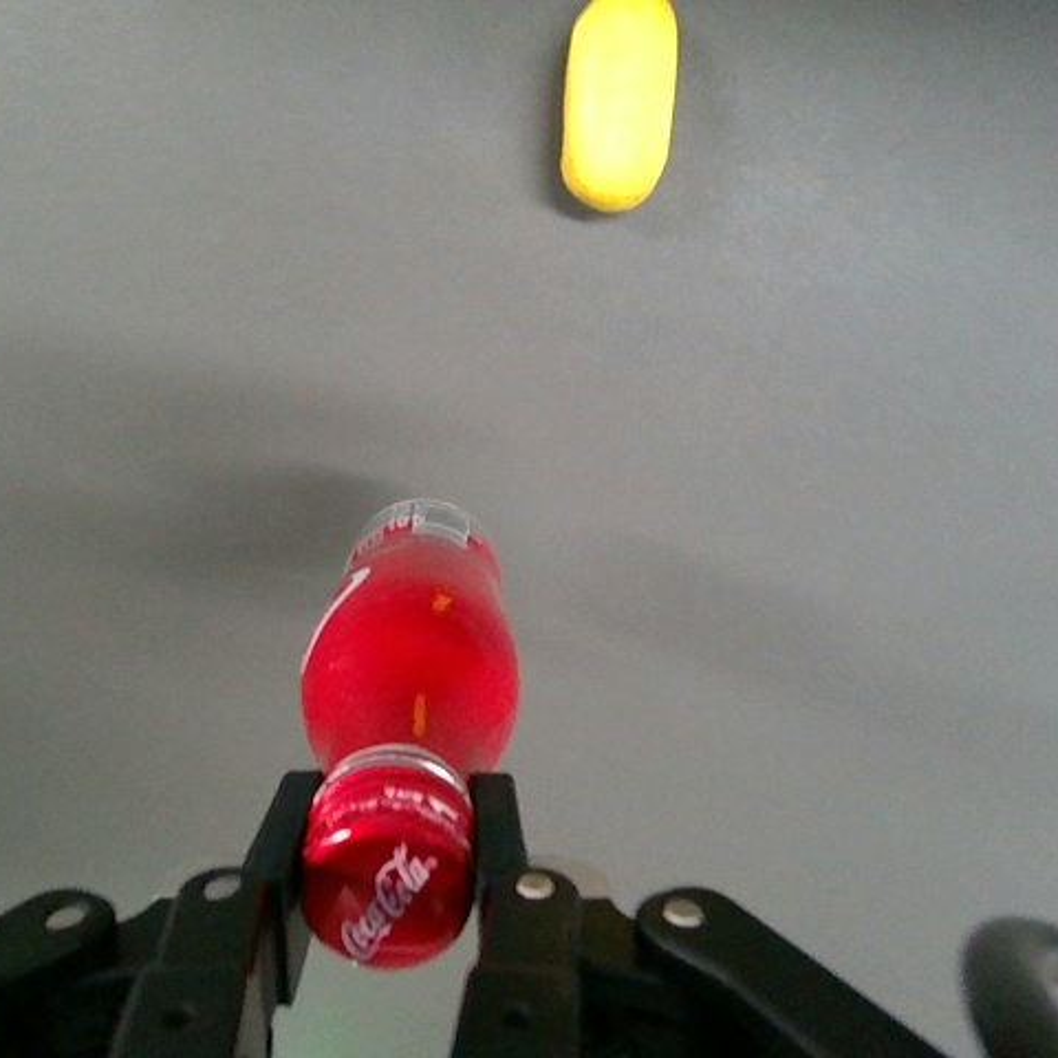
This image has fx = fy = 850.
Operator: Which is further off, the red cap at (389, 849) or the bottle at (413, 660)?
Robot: The bottle sits farther back.
